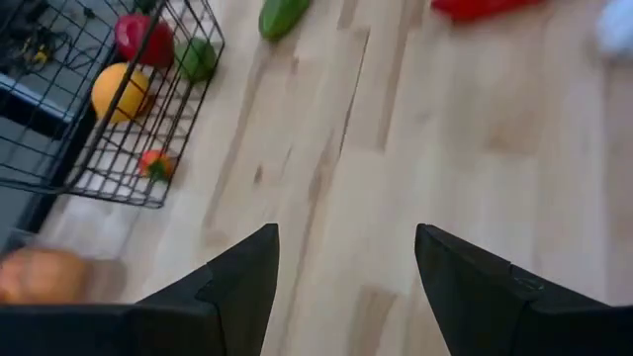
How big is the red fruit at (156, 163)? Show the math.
Actual size: about 3.3 cm
Endpoints: (156, 150), (156, 179)
Apparent size = 179 - 150 = 29 px
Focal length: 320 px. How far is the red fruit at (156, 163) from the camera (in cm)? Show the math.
Distance = focal length * actual size / apparent size = 320 * 3.3 / 29 = 36.4 cm
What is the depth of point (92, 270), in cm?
35.9
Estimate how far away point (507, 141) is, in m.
0.288
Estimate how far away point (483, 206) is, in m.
0.275
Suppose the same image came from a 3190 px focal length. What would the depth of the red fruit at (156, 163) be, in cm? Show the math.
Distance = focal length * actual size / apparent size = 3190 * 3.3 / 29 = 363.0 cm
